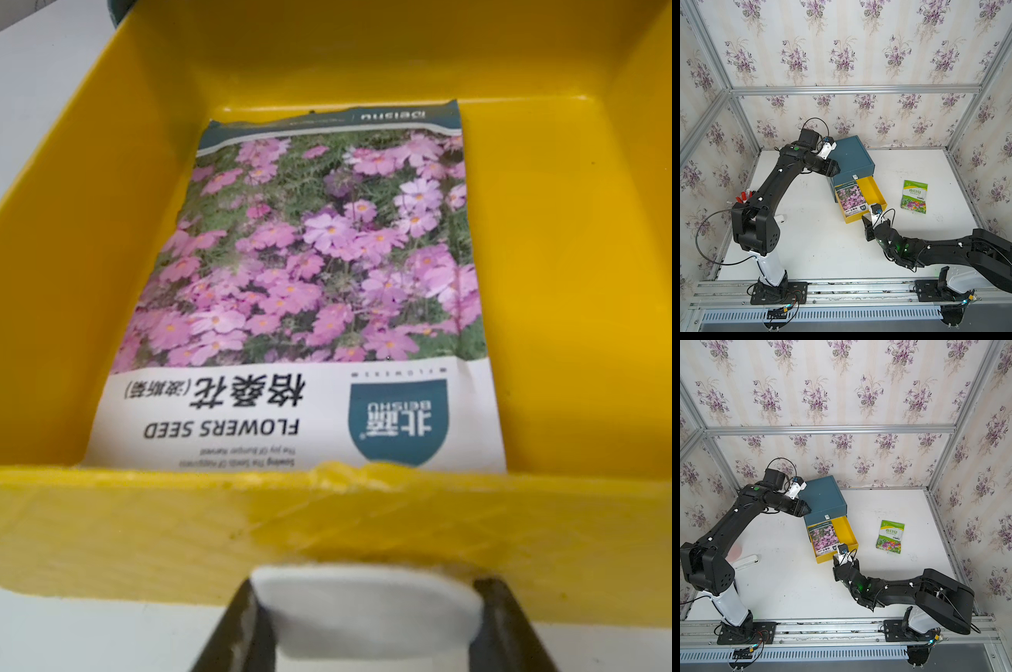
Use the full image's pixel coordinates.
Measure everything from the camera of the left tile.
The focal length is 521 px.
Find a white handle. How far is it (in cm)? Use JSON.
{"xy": [366, 625], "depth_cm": 8.6}
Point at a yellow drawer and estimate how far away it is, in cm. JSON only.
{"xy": [620, 332], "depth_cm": 16.6}
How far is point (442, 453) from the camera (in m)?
0.132
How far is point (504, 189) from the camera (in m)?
0.202
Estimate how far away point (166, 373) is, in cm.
15.4
